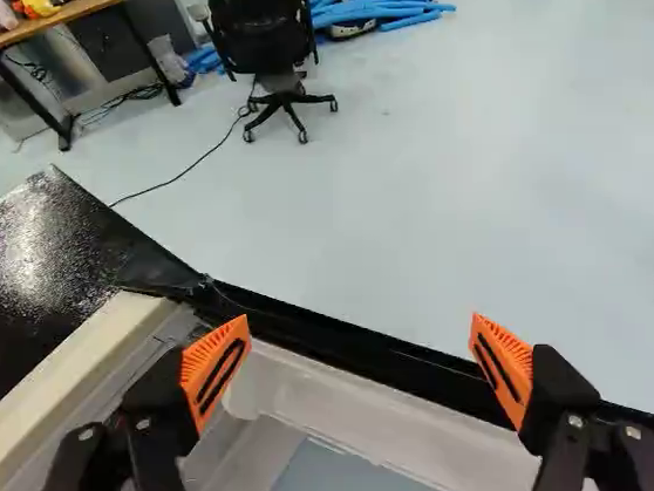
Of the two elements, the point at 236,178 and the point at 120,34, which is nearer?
the point at 236,178

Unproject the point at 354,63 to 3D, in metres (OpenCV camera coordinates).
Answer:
(0.235, -1.501, 2.378)

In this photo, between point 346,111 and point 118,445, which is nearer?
point 118,445

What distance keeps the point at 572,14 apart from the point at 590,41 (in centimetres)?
61.7

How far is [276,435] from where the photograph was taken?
0.796 meters

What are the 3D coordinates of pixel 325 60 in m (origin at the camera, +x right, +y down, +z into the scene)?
(-0.006, -1.594, 2.507)

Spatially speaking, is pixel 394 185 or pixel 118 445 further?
pixel 394 185

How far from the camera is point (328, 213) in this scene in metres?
1.417

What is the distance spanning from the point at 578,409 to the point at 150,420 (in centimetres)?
17.0

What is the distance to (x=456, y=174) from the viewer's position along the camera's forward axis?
142.6 cm

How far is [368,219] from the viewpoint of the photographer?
4.420 feet

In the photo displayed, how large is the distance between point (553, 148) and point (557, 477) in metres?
1.872

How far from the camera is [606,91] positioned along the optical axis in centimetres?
163.1

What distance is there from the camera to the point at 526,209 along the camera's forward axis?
1215 mm

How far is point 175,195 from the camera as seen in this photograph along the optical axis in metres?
1.728

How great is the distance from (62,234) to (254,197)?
124.9 cm

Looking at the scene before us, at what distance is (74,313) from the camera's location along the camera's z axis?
29.1 cm
